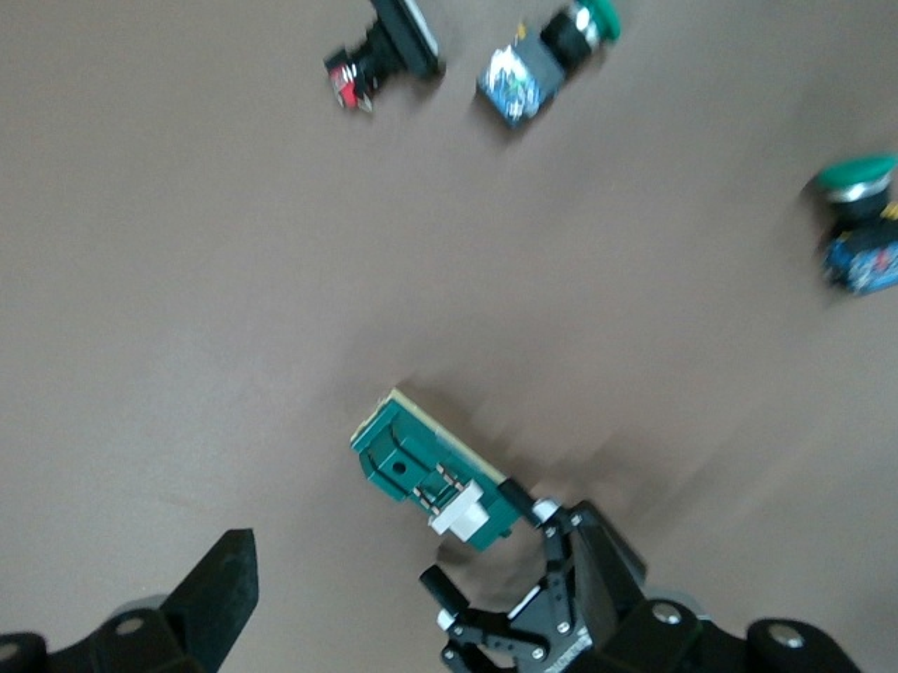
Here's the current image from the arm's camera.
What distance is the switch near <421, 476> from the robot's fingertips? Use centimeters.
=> 17.6
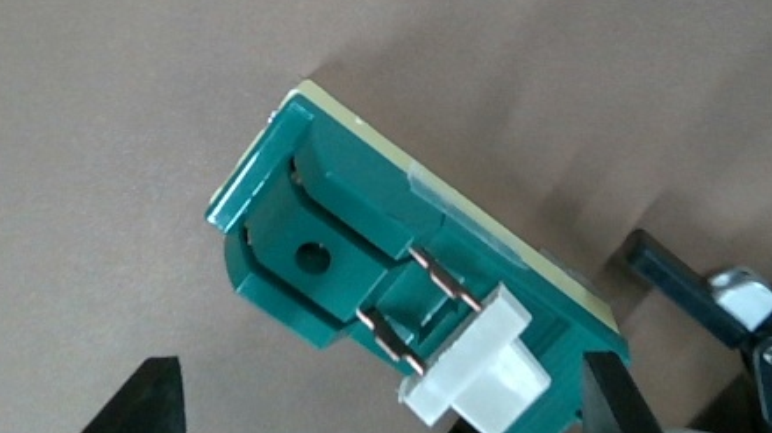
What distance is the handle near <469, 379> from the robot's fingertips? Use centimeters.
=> 2.2
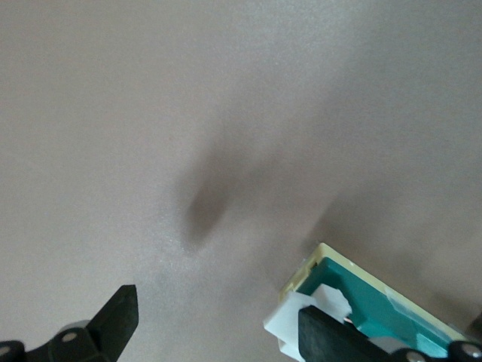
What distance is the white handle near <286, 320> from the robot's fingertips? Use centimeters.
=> 3.9
